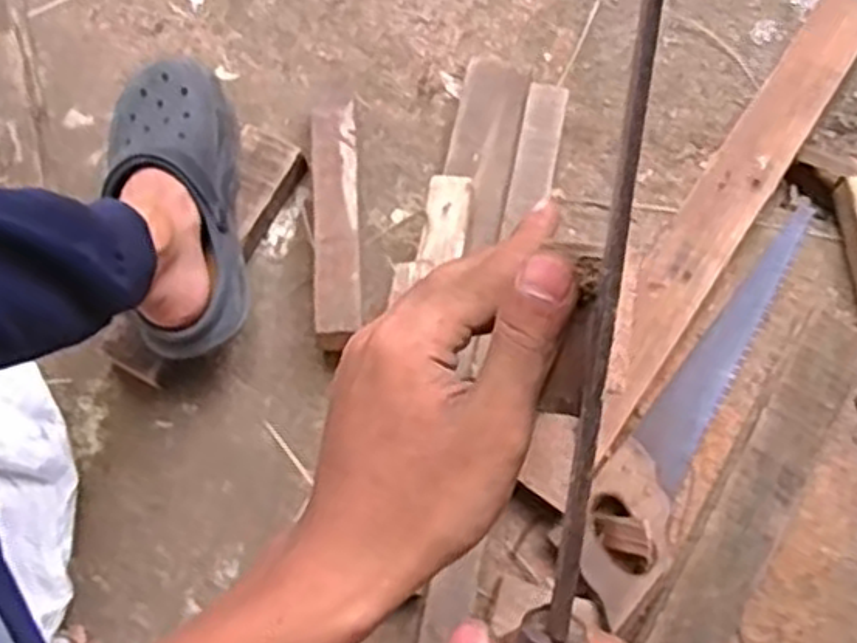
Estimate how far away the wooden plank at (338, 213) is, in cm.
84.8
